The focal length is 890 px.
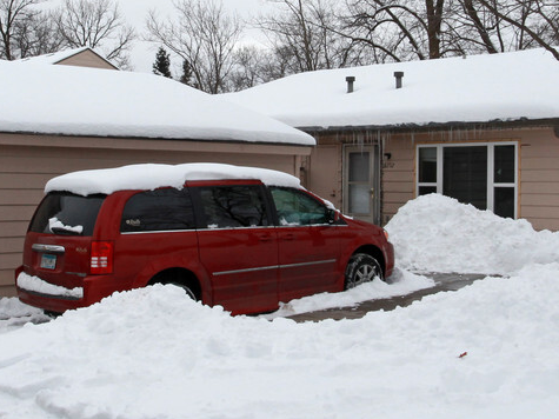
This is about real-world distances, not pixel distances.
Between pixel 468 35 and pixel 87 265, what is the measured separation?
28.2 meters

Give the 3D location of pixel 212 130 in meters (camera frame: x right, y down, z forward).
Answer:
(-1.05, -1.24, 13.76)

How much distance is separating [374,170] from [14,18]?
42888mm

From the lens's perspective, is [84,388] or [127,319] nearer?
[84,388]

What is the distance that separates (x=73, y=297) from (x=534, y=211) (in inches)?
422

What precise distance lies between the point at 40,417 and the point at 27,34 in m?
53.2

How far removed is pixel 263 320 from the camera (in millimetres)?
7866

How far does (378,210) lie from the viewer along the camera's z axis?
63.3ft

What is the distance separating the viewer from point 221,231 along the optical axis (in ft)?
32.6

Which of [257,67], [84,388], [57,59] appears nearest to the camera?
[84,388]

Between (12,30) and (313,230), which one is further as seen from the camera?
(12,30)

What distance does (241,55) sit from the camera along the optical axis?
5130cm

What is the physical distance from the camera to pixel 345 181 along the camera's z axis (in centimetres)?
1983

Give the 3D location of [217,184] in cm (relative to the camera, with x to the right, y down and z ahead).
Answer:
(-72, -29, 1010)

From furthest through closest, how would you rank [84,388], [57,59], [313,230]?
1. [57,59]
2. [313,230]
3. [84,388]

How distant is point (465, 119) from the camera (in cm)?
1722

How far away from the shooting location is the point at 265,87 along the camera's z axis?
83.0ft

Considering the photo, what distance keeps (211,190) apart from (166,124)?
350 centimetres

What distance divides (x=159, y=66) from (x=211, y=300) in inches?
1755

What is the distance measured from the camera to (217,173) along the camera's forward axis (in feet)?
33.4

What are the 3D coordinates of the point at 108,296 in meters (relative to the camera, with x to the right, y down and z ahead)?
(-1.65, 0.83, 8.57)

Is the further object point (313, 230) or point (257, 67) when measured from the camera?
point (257, 67)

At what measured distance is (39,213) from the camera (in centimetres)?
960
